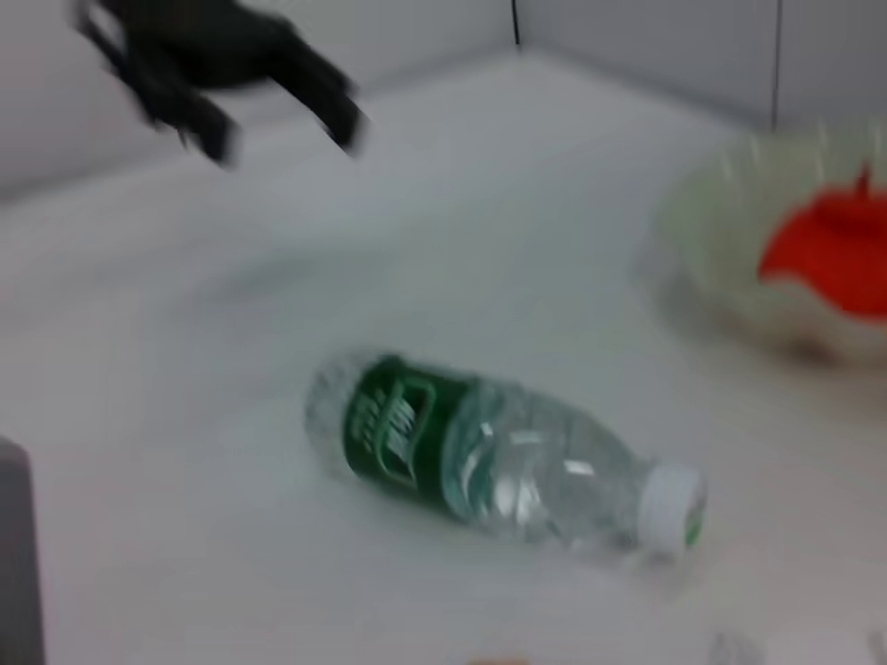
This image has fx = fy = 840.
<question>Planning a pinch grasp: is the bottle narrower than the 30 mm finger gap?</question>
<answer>No.</answer>
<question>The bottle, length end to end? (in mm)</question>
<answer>184</answer>
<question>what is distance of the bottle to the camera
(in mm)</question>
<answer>343</answer>
